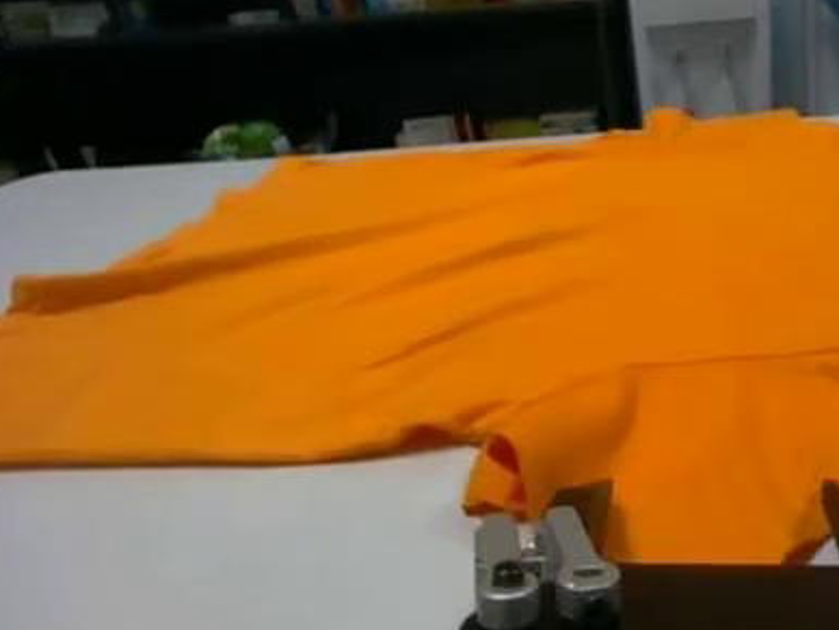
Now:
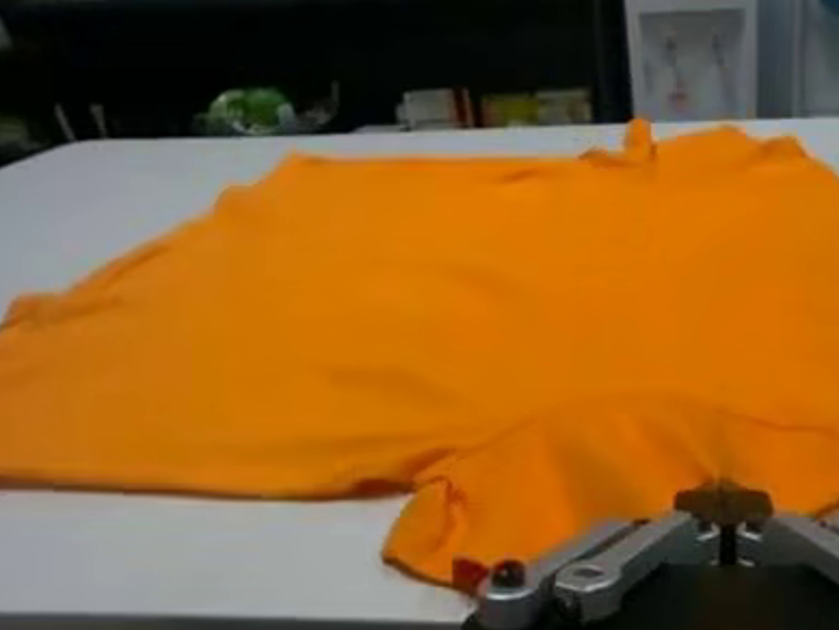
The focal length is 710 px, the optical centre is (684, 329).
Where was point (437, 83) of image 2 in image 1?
[438, 110]
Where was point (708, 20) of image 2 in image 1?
[718, 31]
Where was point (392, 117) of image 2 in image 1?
[392, 144]
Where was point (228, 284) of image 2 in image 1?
[193, 326]
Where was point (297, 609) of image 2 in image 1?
out of view
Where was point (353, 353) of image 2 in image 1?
[347, 411]
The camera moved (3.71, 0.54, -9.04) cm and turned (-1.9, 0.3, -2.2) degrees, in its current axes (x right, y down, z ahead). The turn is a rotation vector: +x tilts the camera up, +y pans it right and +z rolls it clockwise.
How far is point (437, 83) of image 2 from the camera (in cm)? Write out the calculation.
Match in image 1: (438, 110)
Lens distortion: small
Without the rotation = (438, 110) rotated by (1.9, -0.3, 2.2) degrees = (440, 74)
Shift in y = 74 - 83 = -9 px, too small to triangulate
Estimated depth ~ 201.8 cm
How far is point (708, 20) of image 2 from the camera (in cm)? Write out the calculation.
Match in image 1: (718, 31)
Lens distortion: small
Without the rotation = (718, 31) rotated by (1.9, -0.3, 2.2) degrees = (727, 4)
Shift in x = 727 - 708 = 19 px
Pixels from centre = 727 - 684 = 43 px
Depth = (focal length * move right - pixels from centre * move ahead) / shift = (710 * 3.71 - 43 * (-9.04)) / 19 = (2634.1 - (-388.72)) / 19 = 3022.82 / 19 = 159.1 cm
